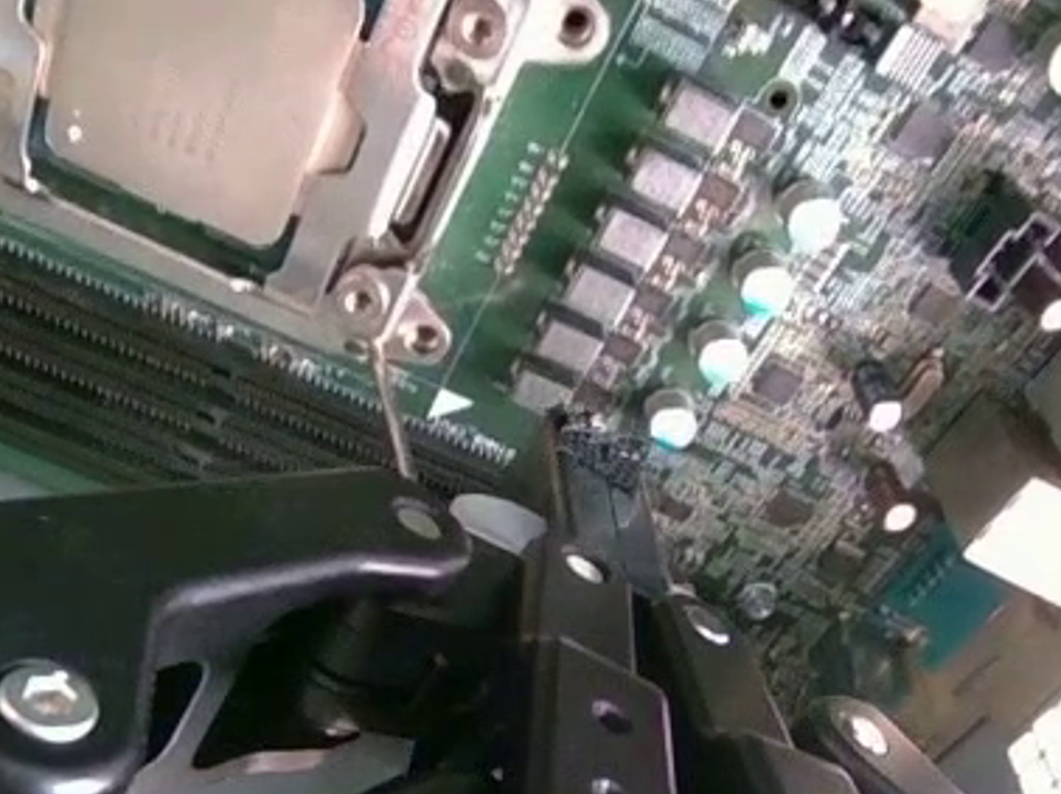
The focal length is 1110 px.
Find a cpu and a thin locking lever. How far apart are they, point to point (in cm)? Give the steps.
Cpu: at (200, 57), depth ≈ 15.9 cm
Thin locking lever: at (388, 419), depth ≈ 19.8 cm
Offset in the image plane ≈ 5.3 cm
Depth offset = 19.8 - 15.9 = 3.9 cm
Distance = sqrt(offset in the image plane^2 + depth offset^2) = sqrt(5.3^2 + 3.9^2) = 6.6 cm
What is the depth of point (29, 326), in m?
0.194
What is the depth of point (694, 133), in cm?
16.2
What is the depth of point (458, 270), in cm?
18.4
